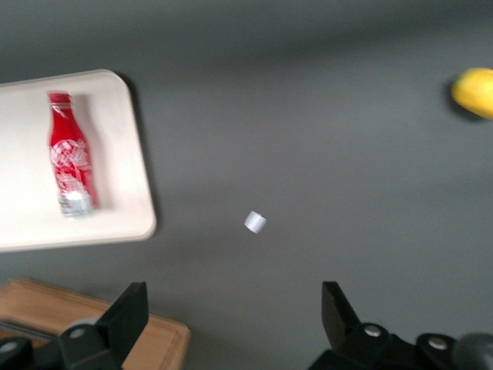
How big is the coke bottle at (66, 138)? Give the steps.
Actual size ≈ 18.7 cm
Opposite edges: (59, 91), (80, 216)
Size in pixels = √((80 - 59)² + (216 - 91)²) = 127 px
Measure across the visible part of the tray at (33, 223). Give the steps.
Actual size ≈ 27.3 cm
Opposite edges: (64, 75), (78, 244)
Size in pixels = √((78 - 64)² + (244 - 75)²) = 170 px
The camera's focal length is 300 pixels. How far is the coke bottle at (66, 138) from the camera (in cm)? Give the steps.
Depth = focal length · actual size / size in pixels = 300 · 18.7 / 127 = 44.2 cm
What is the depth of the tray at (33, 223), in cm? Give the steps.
Depth = focal length · actual size / size in pixels = 300 · 27.3 / 170 = 48.2 cm
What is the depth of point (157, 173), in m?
0.470
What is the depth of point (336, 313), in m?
0.111
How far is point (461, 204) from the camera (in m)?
0.446
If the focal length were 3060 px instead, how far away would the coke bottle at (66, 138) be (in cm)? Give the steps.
Depth = focal length · actual size / size in pixels = 3060 · 18.7 / 127 = 450.6 cm
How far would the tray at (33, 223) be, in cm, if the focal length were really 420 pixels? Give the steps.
Depth = focal length · actual size / size in pixels = 420 · 27.3 / 170 = 67.4 cm
